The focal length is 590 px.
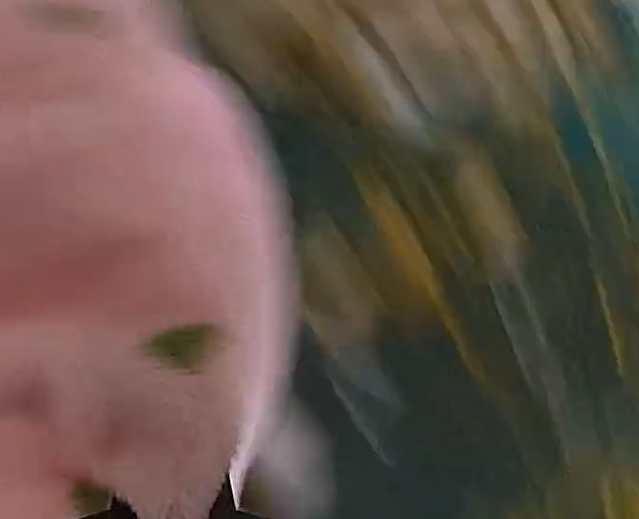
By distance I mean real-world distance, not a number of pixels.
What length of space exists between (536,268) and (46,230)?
17.5 centimetres

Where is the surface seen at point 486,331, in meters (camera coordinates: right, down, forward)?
(0.064, 0.026, 0.214)

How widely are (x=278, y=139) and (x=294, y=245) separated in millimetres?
56

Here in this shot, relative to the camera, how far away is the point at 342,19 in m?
0.288

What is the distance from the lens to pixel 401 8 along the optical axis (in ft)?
0.927

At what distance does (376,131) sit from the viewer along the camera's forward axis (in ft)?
0.845

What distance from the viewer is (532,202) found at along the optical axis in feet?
0.749

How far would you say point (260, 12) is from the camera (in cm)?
30.3

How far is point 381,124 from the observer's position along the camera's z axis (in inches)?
10.17

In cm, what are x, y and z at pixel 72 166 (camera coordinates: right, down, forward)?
(-6.0, -2.4, 13.4)

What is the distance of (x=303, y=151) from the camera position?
26.2 cm

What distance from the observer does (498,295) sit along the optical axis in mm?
218

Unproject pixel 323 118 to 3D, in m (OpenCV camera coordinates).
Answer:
(0.004, -0.065, 0.267)

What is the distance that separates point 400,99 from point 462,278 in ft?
0.294

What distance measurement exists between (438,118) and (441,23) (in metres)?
0.059

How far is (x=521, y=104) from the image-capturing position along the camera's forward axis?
0.246 metres
